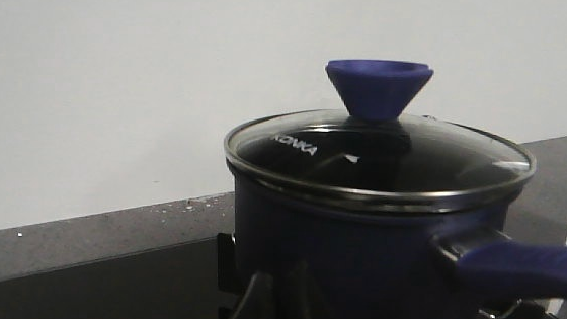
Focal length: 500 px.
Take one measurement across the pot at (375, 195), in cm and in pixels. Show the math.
True span ≈ 15.6 cm
Edge pixels: (235, 232), (533, 173)
Span in pixels = √((533 - 235)² + (232 - 173)²) = 304 px
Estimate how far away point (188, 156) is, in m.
0.530
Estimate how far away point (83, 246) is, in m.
0.451
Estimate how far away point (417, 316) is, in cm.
24.6
